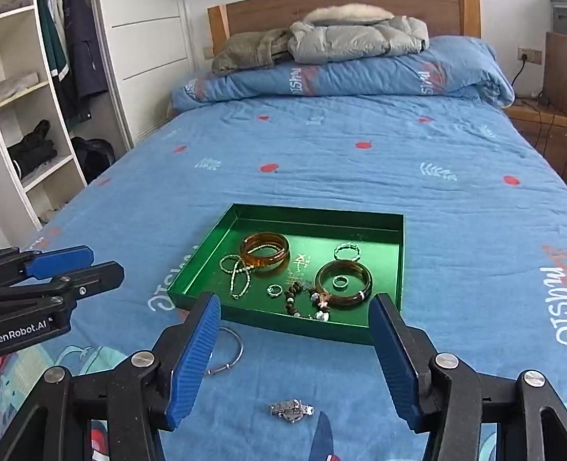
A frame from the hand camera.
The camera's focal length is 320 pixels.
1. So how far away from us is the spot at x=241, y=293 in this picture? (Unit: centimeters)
Roughly 42.7 cm from the viewpoint.
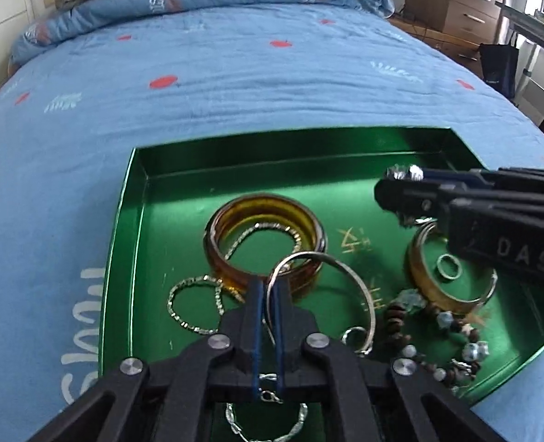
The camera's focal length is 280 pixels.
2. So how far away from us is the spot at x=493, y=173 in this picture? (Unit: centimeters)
Roughly 12.4 cm from the viewpoint.
